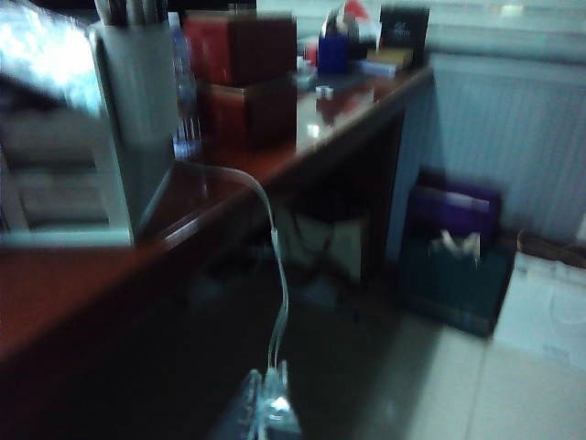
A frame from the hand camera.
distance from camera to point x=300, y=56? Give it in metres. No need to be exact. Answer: Maybe 1.32 m.
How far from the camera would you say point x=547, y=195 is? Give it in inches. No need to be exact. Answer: Close to 51 in.
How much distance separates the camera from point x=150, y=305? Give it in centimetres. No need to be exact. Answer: It's about 41 cm away.
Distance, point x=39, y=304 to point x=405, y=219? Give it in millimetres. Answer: I get 1274 mm.
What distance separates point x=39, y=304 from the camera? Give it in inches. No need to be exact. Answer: 13 in, roughly.
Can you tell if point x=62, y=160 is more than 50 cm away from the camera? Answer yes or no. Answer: no
